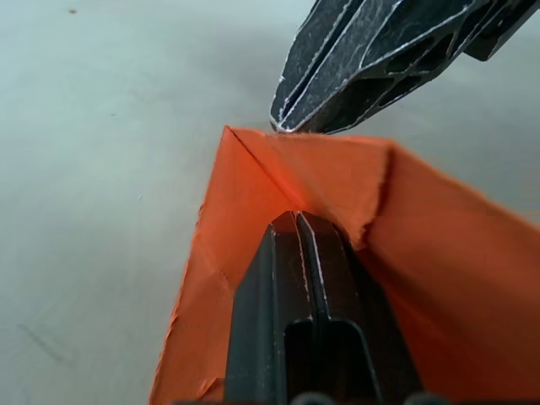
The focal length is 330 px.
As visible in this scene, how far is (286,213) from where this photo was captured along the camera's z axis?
79 mm

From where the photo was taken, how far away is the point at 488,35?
9.1 cm

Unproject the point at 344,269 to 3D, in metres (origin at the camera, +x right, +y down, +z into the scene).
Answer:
(0.014, 0.013, 0.065)

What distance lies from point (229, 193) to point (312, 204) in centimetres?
3.0

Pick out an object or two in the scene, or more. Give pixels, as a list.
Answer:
- paper (321, 172)

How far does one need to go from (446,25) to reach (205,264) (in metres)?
0.084

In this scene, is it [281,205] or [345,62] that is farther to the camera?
[281,205]

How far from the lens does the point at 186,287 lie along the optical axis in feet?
0.320

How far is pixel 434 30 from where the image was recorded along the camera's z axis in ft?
0.223

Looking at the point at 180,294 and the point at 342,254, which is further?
the point at 180,294

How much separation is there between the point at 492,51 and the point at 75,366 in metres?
0.144

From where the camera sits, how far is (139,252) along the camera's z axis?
0.355ft

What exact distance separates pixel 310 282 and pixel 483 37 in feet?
0.280

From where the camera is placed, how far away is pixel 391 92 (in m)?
0.085

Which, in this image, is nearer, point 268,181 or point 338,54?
point 338,54

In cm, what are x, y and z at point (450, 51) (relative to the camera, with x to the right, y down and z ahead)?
(4.2, -3.5, 7.7)

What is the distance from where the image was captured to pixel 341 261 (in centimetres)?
6.6

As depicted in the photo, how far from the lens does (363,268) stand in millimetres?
67
